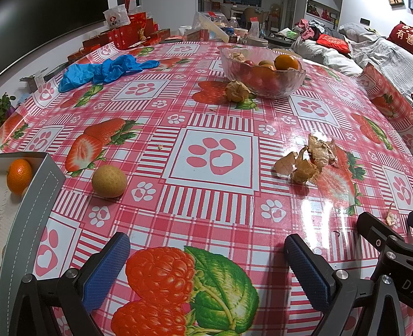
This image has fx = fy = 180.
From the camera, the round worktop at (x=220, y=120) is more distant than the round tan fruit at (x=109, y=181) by 7.6 cm.
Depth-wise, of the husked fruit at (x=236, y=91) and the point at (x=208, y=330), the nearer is the point at (x=208, y=330).
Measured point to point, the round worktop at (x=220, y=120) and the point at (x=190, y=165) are 6.8 cm apart.
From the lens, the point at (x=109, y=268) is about 7.8 cm away.
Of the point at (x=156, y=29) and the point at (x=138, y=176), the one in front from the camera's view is the point at (x=138, y=176).
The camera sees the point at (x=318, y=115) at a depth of 21.2 cm.
